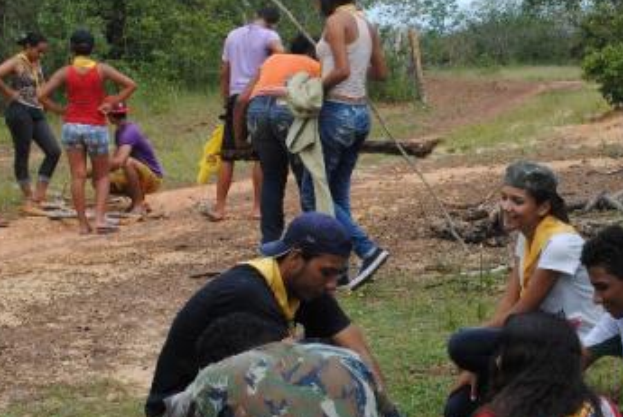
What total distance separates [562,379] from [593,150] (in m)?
10.2

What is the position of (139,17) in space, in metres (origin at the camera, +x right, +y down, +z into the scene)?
(-3.27, -3.67, 22.10)

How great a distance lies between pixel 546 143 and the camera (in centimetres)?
1441

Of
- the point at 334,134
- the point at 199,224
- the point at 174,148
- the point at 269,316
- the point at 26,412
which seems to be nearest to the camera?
the point at 269,316

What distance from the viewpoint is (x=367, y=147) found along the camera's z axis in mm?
10401

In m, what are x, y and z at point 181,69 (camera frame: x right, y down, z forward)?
(-2.54, -2.73, 22.59)

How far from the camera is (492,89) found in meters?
26.7

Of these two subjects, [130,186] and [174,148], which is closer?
[130,186]

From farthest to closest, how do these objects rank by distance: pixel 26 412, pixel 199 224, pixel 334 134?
pixel 199 224, pixel 334 134, pixel 26 412

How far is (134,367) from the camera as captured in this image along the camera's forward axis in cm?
558

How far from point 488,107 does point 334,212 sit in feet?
55.8

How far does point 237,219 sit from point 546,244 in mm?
5158

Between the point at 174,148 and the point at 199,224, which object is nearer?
the point at 199,224

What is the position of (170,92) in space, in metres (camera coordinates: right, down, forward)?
(-2.57, -2.12, 21.11)

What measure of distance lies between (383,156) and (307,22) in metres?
12.1

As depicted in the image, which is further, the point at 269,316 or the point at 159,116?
the point at 159,116

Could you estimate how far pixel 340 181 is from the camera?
6.53 metres

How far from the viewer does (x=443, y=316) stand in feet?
19.6

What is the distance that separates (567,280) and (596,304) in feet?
1.25

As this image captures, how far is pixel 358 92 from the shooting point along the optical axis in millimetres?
6364

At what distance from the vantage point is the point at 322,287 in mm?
3732

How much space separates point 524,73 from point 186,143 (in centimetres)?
1749

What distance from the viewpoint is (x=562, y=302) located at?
4.36 m
